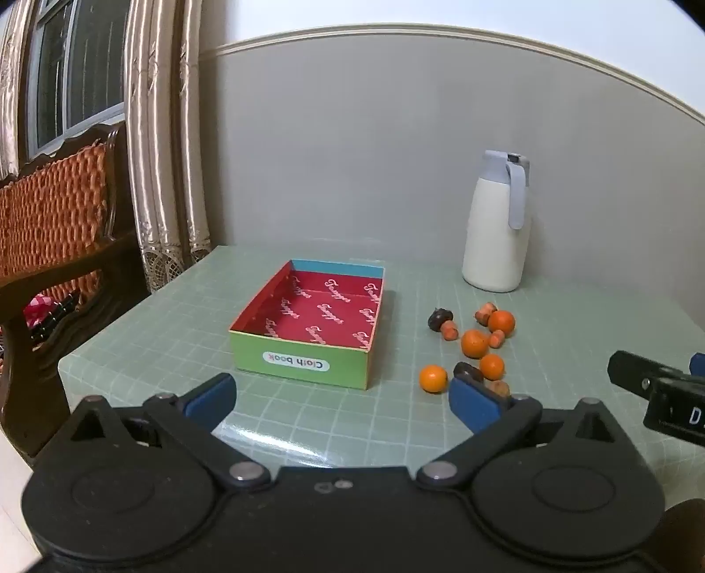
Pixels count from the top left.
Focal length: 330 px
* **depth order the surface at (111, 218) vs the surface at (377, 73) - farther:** surface at (111, 218)
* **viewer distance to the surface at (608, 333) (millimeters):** 453
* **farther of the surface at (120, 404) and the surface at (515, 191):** surface at (515, 191)
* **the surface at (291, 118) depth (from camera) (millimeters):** 680
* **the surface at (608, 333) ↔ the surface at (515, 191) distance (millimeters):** 311
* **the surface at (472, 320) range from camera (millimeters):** 505
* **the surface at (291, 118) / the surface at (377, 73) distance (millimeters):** 227
